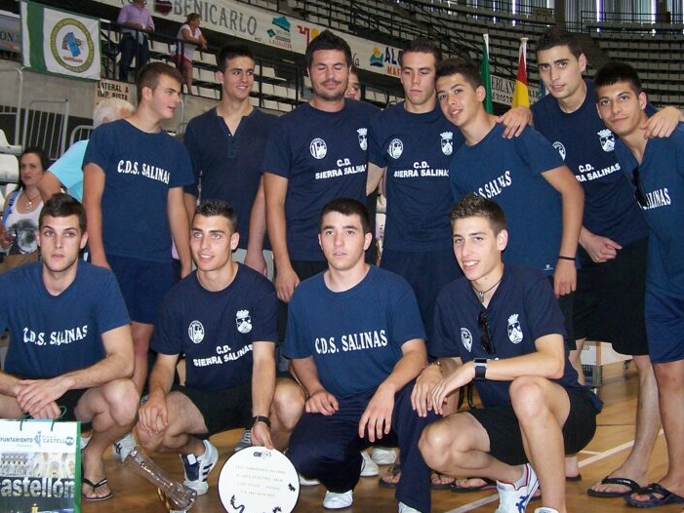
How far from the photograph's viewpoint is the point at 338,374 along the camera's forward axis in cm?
346

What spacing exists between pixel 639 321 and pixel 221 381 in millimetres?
1828

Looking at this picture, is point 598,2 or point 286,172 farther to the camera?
point 598,2

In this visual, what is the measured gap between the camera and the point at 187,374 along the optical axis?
3756 millimetres

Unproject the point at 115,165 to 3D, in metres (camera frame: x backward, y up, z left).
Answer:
(-4.14, 0.43, 1.07)

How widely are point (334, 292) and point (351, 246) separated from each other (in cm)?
23

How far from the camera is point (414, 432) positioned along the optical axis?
3.14 metres

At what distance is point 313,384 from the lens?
3441 millimetres

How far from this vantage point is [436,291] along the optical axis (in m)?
3.89

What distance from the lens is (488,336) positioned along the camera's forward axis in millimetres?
3165

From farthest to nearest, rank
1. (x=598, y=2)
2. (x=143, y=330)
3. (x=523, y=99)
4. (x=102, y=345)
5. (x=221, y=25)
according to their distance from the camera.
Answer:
1. (x=598, y=2)
2. (x=221, y=25)
3. (x=523, y=99)
4. (x=143, y=330)
5. (x=102, y=345)

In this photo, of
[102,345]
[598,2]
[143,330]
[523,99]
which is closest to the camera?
[102,345]

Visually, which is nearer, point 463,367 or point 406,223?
point 463,367

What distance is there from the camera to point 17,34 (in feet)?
39.4

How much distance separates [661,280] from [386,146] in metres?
1.33

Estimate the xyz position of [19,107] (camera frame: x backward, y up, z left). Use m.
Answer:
(-9.67, 1.65, 3.58)

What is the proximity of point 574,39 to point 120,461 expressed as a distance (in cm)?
290

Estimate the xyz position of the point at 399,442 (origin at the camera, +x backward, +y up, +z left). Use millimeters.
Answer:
(-3265, -685, -213)

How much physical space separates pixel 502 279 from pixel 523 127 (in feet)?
2.52

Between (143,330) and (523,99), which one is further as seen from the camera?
(523,99)

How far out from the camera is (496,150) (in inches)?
144

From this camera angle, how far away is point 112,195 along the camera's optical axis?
415 cm

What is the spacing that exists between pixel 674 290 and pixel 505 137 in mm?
902
